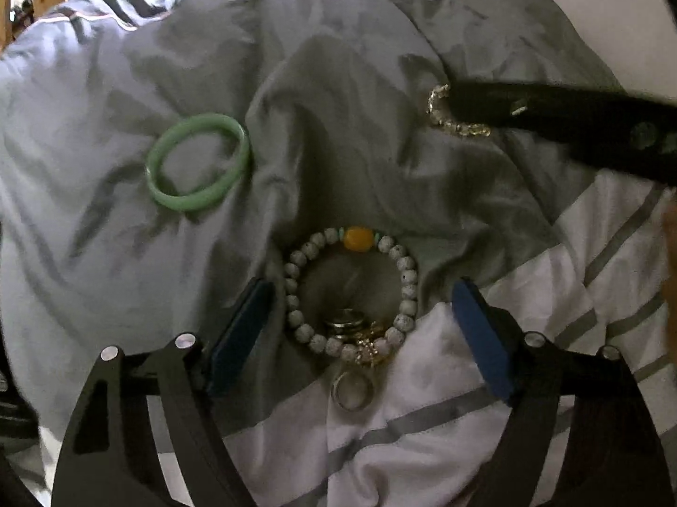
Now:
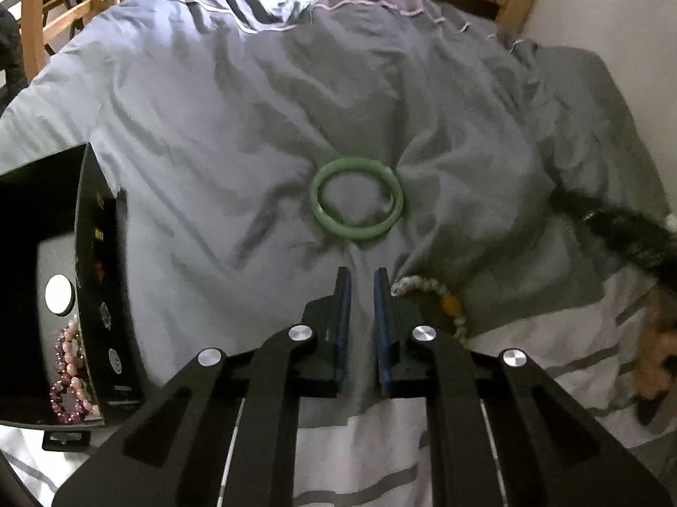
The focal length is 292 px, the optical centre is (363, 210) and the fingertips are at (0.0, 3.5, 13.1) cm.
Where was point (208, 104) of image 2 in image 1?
[74, 110]
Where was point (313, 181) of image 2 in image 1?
[149, 155]
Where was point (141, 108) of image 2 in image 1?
[19, 133]
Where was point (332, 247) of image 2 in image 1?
[166, 226]
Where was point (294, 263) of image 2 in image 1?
[124, 253]
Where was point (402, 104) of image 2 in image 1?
[258, 47]
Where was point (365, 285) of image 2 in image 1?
[193, 265]
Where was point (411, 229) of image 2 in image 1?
[256, 181]
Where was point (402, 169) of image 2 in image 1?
[250, 115]
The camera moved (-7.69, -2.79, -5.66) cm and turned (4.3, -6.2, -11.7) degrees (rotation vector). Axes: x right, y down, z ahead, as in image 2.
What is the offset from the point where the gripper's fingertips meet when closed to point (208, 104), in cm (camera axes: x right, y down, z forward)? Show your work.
Same point in image 1: (74, 110)
Lens distortion: too large to triangulate
Estimated depth ≈ 24.9 cm
Right of the camera ≈ -15.5 cm
Down from the camera ≈ -10.6 cm
Offset = (right, down, depth) - fingertips = (-15.5, -10.6, 24.9) - (0.0, 3.5, 13.1) = (-15.5, -14.1, 11.8) cm
Would the fingertips close on that exact spot? no
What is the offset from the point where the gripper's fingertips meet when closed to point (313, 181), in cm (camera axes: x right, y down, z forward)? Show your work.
Same point in image 1: (149, 155)
Lens distortion: too large to triangulate
Estimated depth ≈ 23.1 cm
Right of the camera = (x - centre x) · depth / focal length = (313 - 363) · 23.1 / 292 = -4.0 cm
Down from the camera = (y - centre y) · depth / focal length = (181 - 210) · 23.1 / 292 = -2.3 cm
Offset = (right, down, depth) - fingertips = (-4.0, -2.3, 23.1) - (0.0, 3.5, 13.1) = (-4.0, -5.8, 10.0) cm
Would the fingertips close on that exact spot? no
